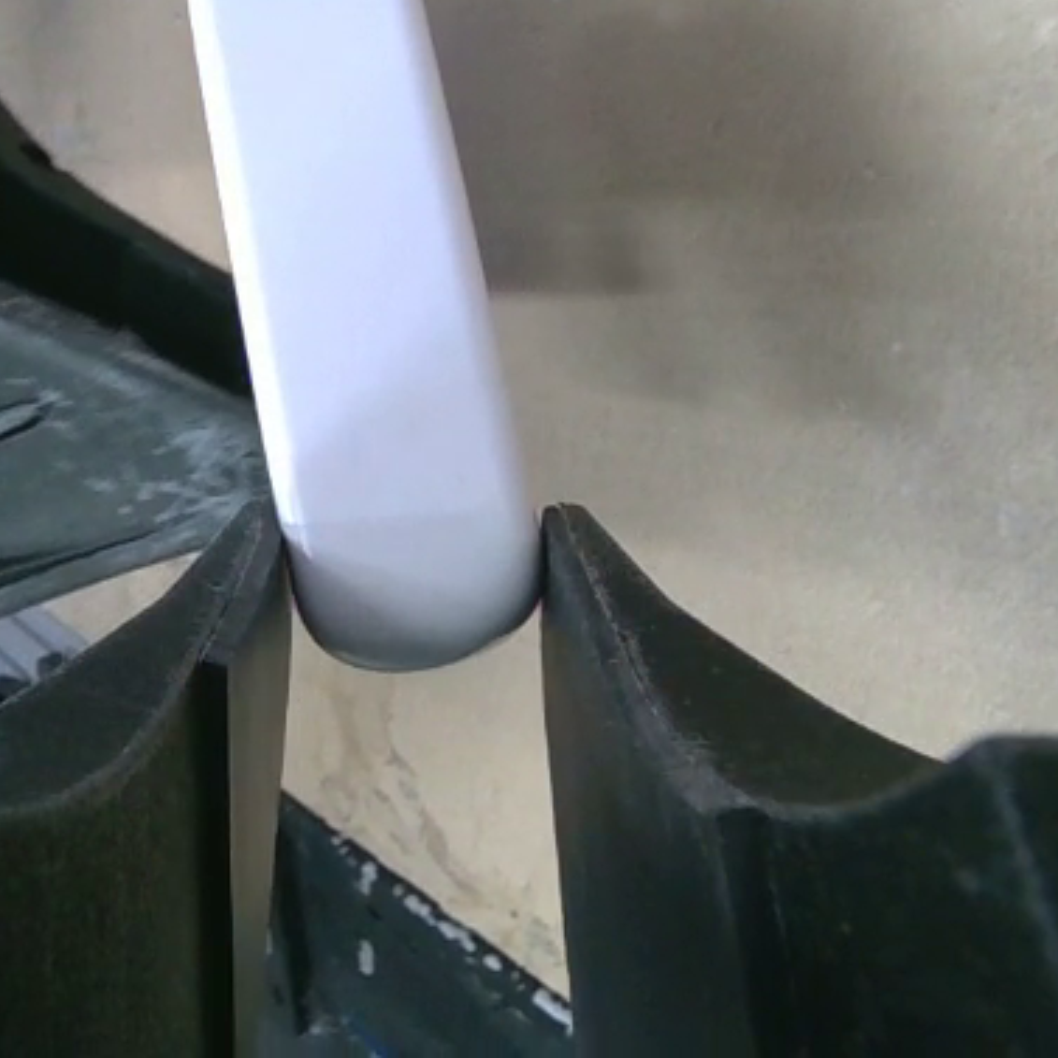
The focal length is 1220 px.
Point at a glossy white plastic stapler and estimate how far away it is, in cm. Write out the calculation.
Position in the image: (360, 276)
Endpoints: (233, 271), (469, 219)
Span in pixels = √((469 − 233)² + (271 − 219)²) = 242 px
Physical span ≈ 2.7 cm
Depth = focal length × physical span ÷ span in pixels = 1220 × 2.7 ÷ 242 = 13.6 cm
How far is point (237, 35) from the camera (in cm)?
14.2
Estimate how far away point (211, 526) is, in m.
0.155
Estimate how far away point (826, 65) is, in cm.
16.6
